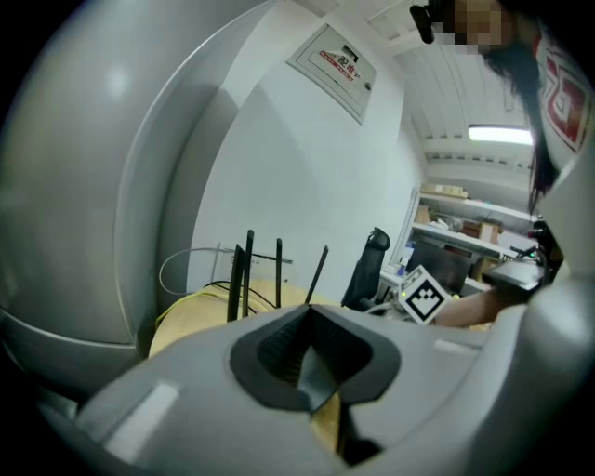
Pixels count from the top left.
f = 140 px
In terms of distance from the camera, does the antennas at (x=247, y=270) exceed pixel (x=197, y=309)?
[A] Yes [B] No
B
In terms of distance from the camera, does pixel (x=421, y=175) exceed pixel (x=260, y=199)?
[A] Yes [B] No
A
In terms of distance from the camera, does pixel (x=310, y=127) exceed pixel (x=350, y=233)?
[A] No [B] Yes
A
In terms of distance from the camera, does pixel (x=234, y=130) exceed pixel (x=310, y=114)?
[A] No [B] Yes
A
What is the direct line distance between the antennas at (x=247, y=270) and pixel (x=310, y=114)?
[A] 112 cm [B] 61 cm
B
